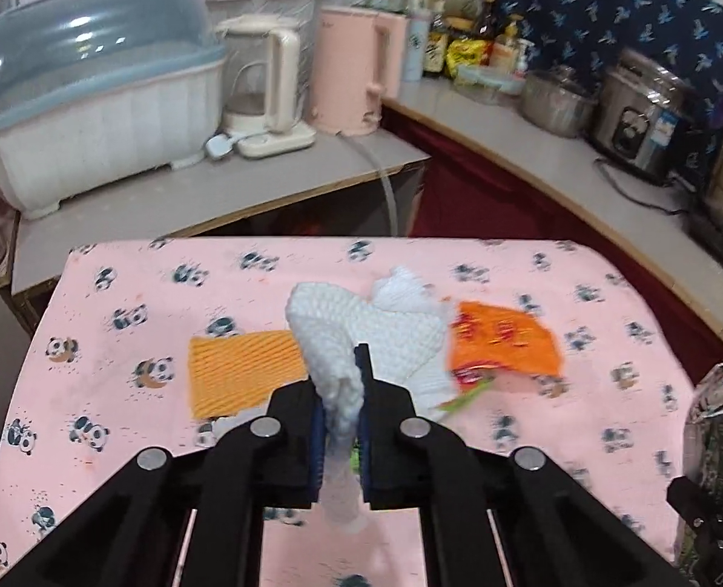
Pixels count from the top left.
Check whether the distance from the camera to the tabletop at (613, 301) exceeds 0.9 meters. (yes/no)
No

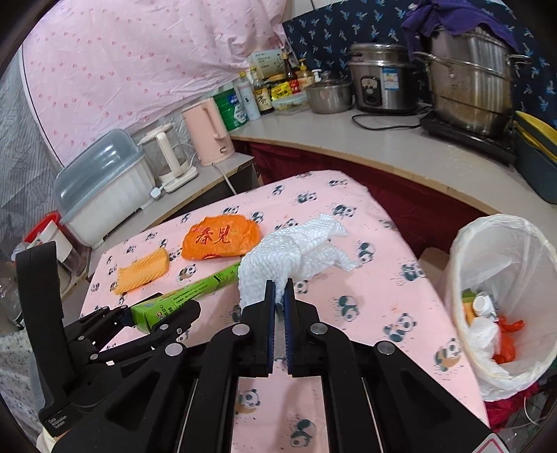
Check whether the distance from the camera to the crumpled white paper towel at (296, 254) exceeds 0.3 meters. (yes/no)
No

